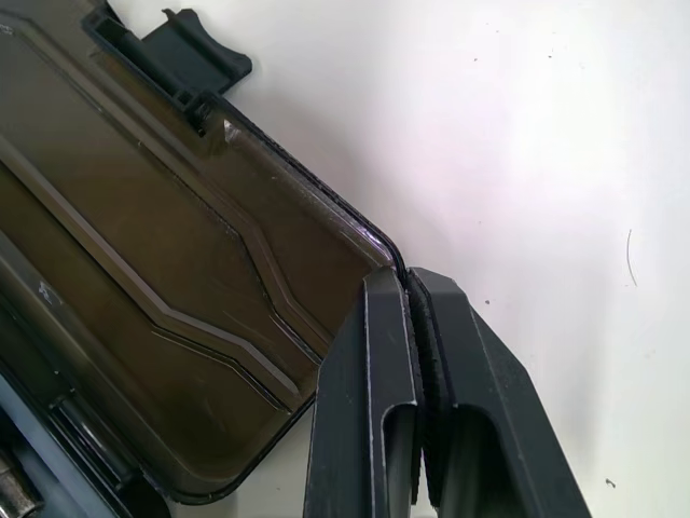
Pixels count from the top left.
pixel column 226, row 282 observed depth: 11.1 centimeters.
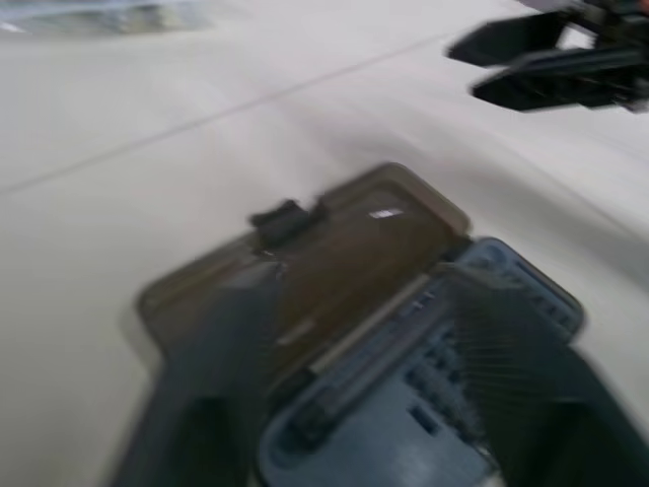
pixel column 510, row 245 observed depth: 27.1 centimeters.
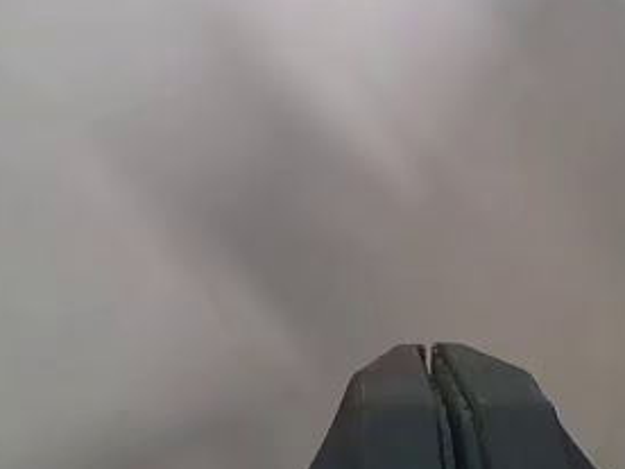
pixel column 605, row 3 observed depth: 19.7 centimeters.
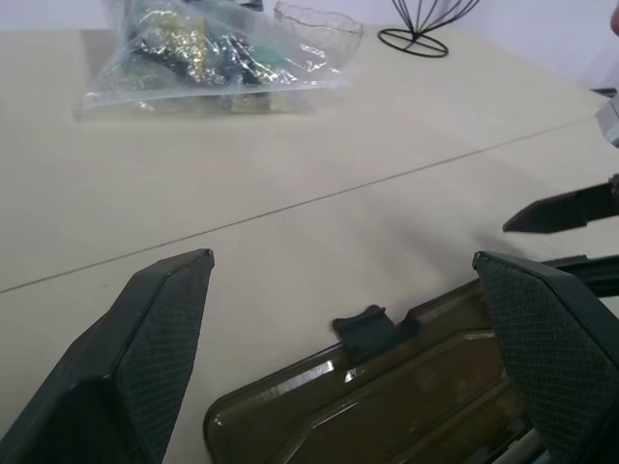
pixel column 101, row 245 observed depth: 22.5 centimeters.
